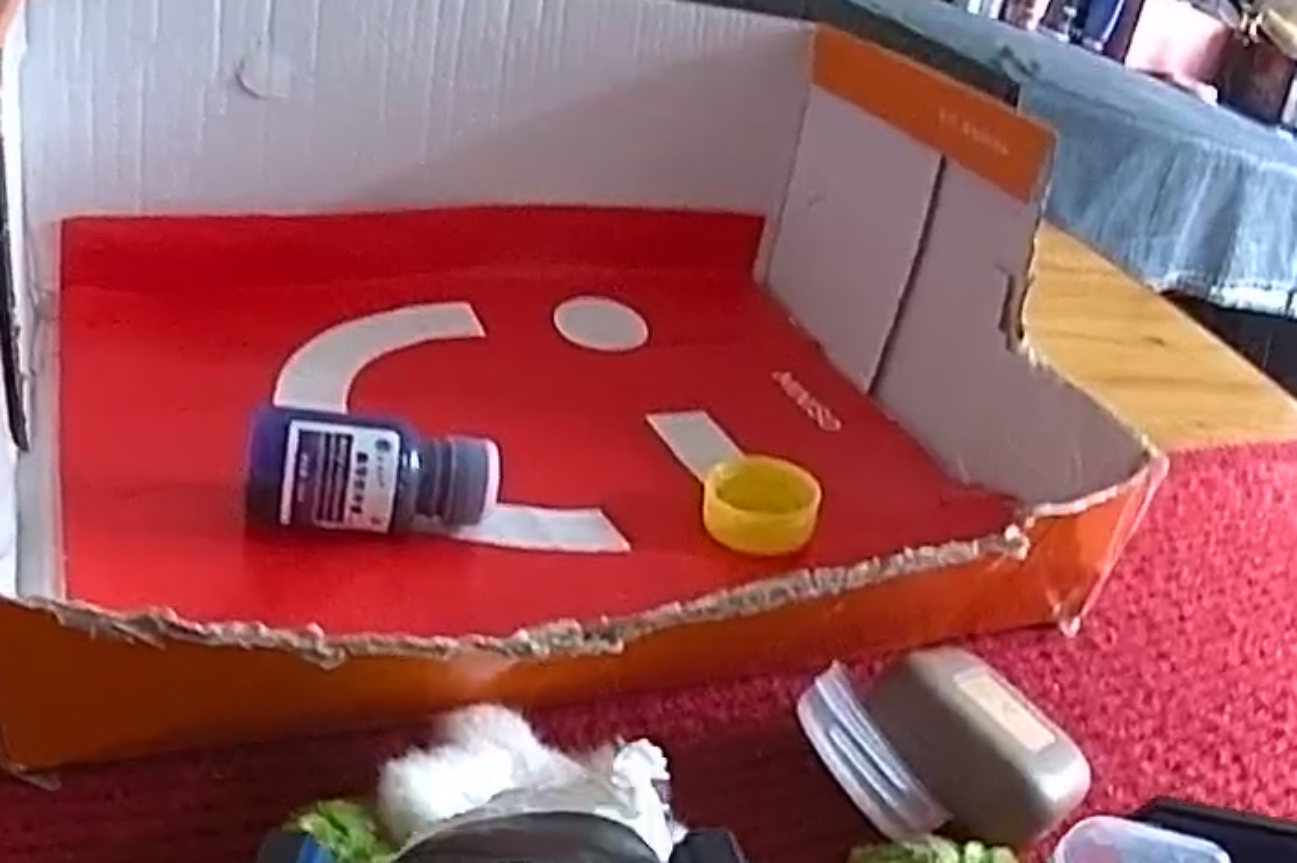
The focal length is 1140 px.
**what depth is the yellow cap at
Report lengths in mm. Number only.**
302

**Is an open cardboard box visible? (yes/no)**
Yes

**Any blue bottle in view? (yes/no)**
Yes

